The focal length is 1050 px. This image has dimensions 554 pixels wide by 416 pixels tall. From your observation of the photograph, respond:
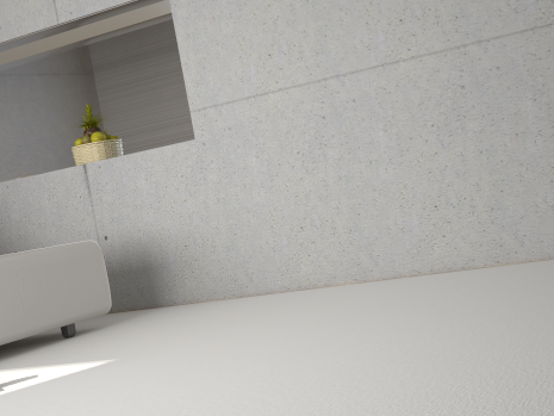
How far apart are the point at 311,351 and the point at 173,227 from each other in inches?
114

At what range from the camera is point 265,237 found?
6368 millimetres

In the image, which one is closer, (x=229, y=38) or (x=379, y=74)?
(x=379, y=74)

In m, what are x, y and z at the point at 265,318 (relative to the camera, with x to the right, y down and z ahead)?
(-0.06, 0.55, 5.23)

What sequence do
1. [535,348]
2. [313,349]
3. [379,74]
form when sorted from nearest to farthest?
1. [535,348]
2. [313,349]
3. [379,74]

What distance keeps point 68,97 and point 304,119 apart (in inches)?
251

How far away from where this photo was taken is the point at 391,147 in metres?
5.84

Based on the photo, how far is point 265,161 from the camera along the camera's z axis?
6305 millimetres

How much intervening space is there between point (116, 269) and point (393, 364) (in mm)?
3901

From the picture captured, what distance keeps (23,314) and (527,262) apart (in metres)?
2.68

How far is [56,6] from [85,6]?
26cm

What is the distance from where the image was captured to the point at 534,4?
531cm

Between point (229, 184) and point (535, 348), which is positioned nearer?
point (535, 348)

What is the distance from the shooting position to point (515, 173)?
547cm

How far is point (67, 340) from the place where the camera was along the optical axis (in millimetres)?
5963

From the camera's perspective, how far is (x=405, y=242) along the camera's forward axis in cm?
587

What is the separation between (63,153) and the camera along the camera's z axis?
1175 centimetres

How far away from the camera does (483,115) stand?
5532 mm

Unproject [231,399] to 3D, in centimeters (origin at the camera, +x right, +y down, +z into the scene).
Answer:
(-14, 60, 334)

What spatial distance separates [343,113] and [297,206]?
637mm

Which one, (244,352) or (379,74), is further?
(379,74)

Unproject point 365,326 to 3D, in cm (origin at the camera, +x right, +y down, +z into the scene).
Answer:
(36, 49, 435)

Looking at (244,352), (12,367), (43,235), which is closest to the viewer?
(244,352)
